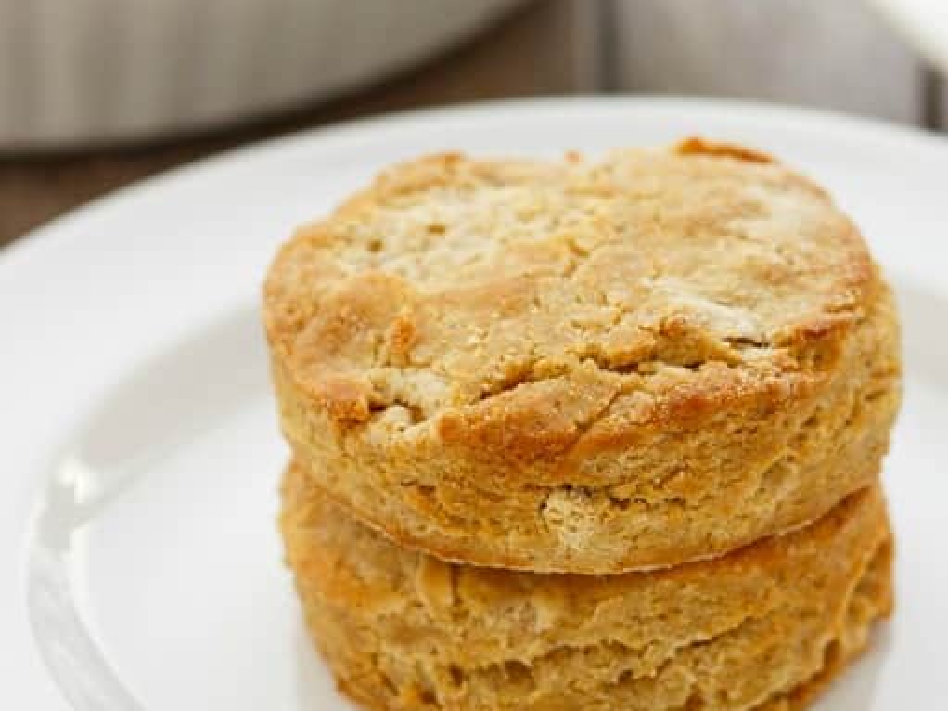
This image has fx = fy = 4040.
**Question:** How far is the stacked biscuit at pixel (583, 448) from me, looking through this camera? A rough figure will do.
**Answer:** Depth: 40 centimetres.

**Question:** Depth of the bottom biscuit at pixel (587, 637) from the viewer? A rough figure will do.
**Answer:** I'd say 41 centimetres.

